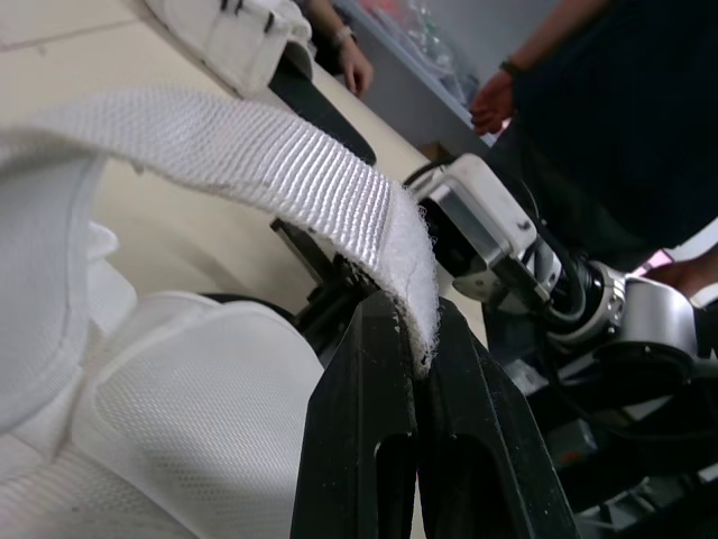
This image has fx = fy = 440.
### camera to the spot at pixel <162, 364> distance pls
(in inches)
That's 4.7 inches.

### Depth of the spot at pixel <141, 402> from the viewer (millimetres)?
The spot at pixel <141, 402> sits about 108 millimetres away.

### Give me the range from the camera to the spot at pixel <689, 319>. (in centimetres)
The camera is 30.9 centimetres from the spot at pixel <689, 319>.

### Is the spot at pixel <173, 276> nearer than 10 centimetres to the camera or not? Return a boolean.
False

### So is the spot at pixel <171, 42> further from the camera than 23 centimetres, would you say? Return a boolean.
True

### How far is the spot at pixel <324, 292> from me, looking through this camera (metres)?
It's roughly 0.214 metres from the lens.

